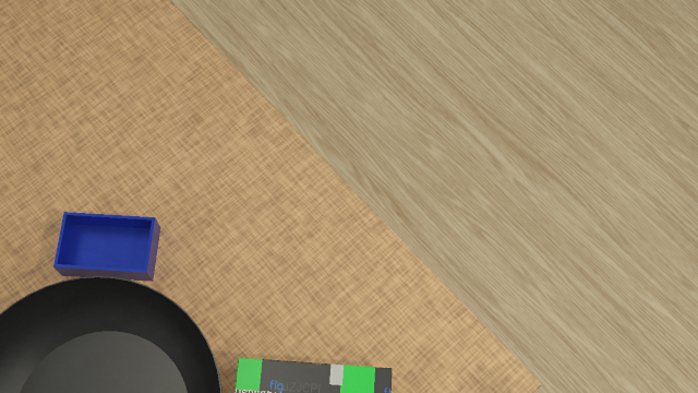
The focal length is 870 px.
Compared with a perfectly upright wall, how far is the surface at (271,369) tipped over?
90°
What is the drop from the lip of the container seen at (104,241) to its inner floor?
1.0 inches
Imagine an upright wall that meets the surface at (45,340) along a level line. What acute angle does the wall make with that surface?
49°
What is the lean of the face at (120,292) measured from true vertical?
24°
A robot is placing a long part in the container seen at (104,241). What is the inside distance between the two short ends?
3.2 inches
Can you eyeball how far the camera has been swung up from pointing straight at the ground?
22°
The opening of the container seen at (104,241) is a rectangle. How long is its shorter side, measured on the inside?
1.9 inches
